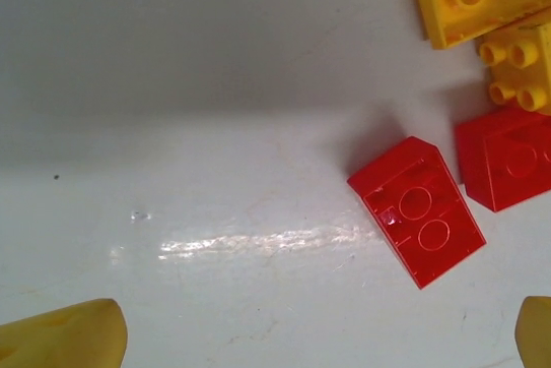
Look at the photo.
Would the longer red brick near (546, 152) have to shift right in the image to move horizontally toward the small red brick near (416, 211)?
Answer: No.
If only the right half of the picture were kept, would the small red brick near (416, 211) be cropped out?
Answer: No.
